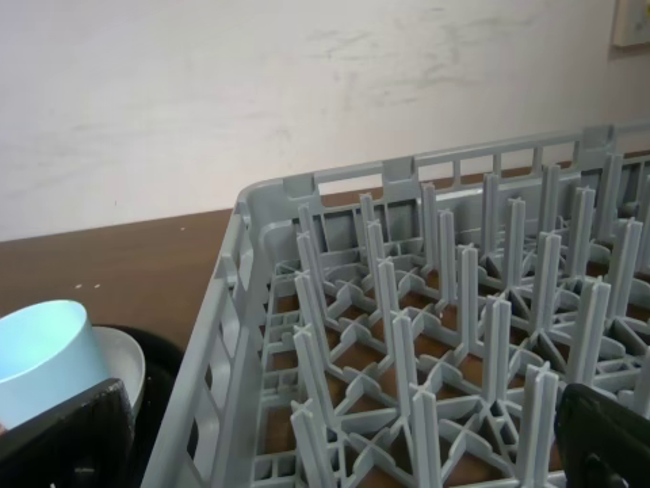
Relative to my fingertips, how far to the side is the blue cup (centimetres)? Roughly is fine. left by 20 cm
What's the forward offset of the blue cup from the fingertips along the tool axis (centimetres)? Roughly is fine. 17 cm
